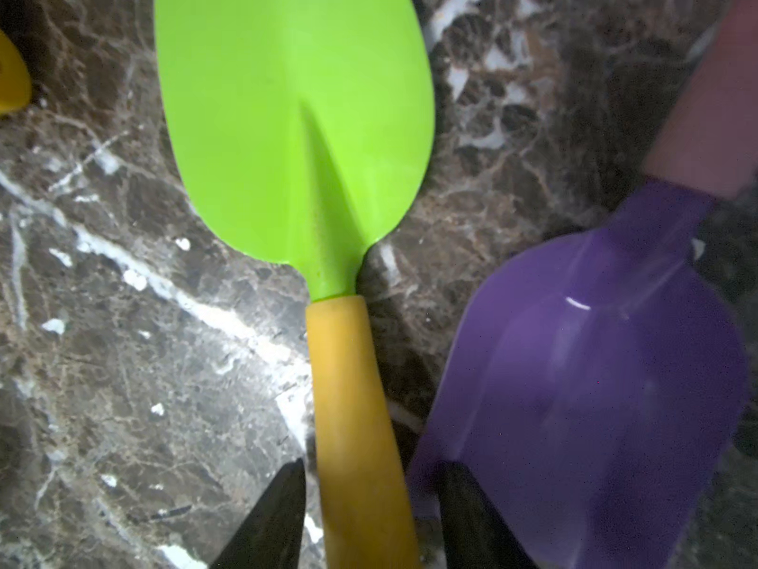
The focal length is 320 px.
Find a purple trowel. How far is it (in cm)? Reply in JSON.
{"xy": [592, 398], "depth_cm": 8.7}
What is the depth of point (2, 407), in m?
0.117
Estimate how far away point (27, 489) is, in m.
0.120
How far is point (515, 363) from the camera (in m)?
0.089
